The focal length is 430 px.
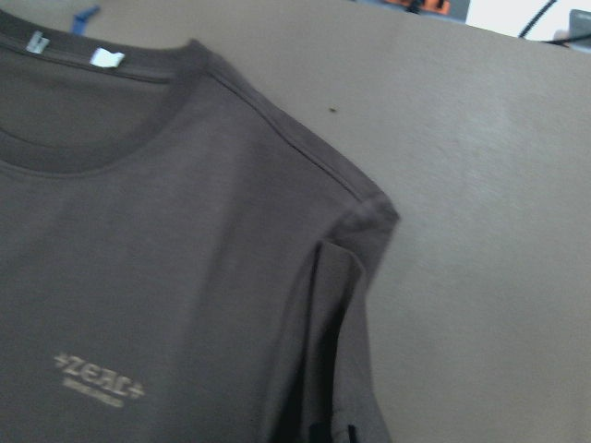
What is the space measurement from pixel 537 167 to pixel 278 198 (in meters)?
0.152

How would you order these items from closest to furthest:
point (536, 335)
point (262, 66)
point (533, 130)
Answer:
point (536, 335), point (533, 130), point (262, 66)

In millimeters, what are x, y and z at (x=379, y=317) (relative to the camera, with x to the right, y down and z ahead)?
(45, 54, 234)

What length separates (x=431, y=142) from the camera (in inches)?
10.08

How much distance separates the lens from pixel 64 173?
270 millimetres

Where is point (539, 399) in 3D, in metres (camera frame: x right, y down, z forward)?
(0.125, 0.092, 0.218)

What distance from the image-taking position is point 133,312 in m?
0.244

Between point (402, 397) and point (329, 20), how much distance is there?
23.4 cm

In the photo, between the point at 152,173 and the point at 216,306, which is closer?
the point at 216,306

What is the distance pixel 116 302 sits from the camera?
0.246 metres

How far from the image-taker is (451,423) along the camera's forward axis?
0.219 metres

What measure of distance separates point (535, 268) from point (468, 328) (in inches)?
1.97

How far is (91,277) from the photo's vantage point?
0.252 m

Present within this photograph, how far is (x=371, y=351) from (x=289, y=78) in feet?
0.567

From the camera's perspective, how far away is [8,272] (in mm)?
256

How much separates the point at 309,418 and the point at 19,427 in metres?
0.160

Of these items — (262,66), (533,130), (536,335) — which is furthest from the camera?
(262,66)

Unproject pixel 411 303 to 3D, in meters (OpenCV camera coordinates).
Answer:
(0.063, 0.046, 0.235)

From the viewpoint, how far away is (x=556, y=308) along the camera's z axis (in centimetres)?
22.8

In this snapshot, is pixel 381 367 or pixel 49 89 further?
pixel 49 89

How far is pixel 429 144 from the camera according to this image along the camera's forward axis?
0.839ft

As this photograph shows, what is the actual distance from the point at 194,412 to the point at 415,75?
0.235 metres

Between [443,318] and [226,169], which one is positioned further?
[226,169]
